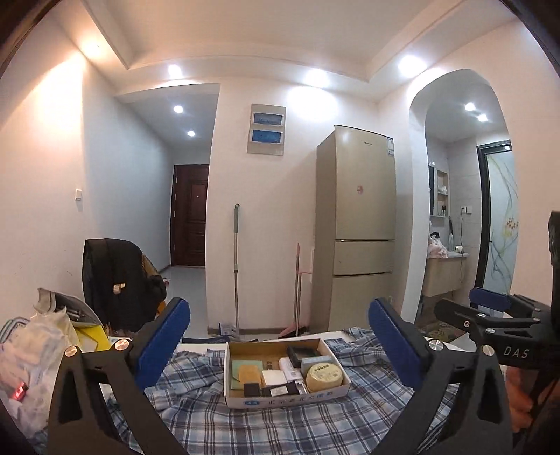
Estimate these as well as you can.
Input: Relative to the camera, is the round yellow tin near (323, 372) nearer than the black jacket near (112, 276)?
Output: Yes
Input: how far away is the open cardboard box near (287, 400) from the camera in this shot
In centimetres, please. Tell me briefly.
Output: The camera is 30 cm from the open cardboard box near (287, 400).
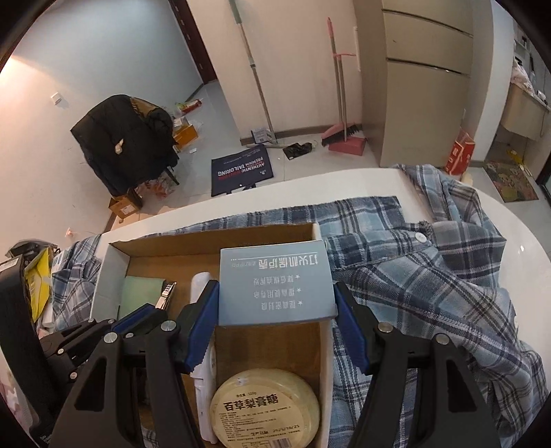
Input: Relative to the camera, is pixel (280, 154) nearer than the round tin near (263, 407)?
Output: No
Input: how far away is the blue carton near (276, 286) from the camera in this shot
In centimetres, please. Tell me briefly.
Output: The camera is 11 cm from the blue carton near (276, 286).
